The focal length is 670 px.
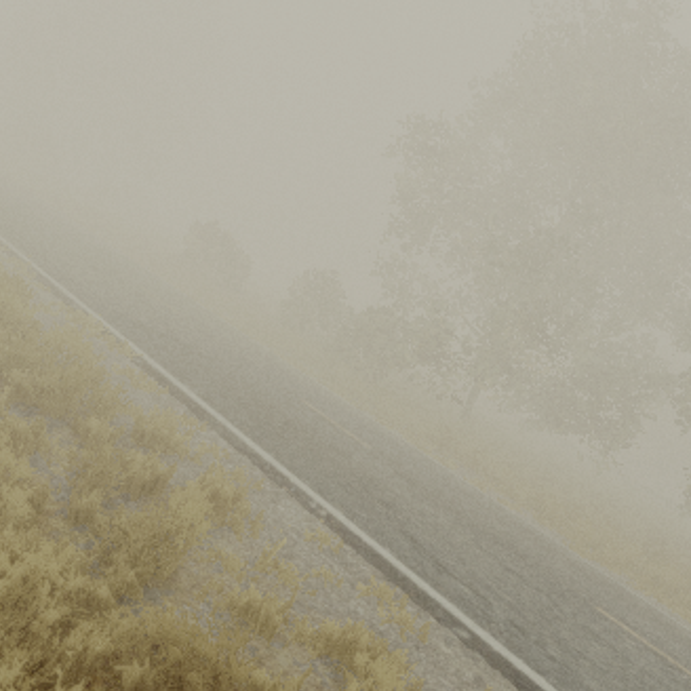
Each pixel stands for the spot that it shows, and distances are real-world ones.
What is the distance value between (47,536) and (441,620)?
13.1ft

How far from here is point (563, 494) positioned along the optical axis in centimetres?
2056

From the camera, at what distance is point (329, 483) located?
9.87 meters

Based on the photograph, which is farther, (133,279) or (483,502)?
(133,279)

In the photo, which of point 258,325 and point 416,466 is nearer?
point 416,466

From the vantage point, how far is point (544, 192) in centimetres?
2716

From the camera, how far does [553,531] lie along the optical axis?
51.8 ft

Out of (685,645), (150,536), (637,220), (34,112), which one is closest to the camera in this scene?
(150,536)

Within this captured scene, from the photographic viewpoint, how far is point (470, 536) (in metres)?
10.4

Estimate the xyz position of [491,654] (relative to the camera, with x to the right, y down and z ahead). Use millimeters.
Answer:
(1562, 3220, 6883)

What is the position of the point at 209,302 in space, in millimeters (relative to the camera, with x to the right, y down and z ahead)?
(-4873, -1625, 26455)

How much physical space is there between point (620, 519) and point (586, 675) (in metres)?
18.0

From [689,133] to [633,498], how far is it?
19.7 meters

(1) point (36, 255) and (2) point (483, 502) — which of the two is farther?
(1) point (36, 255)

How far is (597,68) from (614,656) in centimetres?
2195

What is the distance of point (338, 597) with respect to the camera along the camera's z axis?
6837 mm

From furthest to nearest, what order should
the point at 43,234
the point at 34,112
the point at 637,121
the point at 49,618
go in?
the point at 34,112, the point at 637,121, the point at 43,234, the point at 49,618

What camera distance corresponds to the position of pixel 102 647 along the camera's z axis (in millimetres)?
4298

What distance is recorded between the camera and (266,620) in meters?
5.51

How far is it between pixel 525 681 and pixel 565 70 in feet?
72.6
